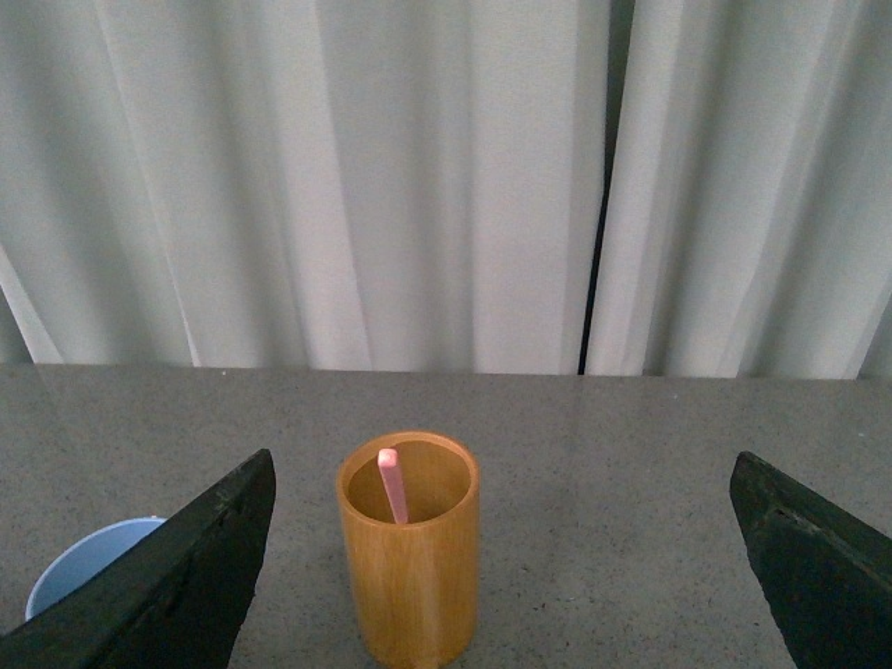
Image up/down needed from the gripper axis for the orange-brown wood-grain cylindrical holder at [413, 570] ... down
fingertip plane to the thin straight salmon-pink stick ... 87 millimeters
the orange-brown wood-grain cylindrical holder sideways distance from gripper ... left: 27 millimeters
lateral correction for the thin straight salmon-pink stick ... left
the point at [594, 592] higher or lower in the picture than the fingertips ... lower
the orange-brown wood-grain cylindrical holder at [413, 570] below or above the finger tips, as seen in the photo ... below
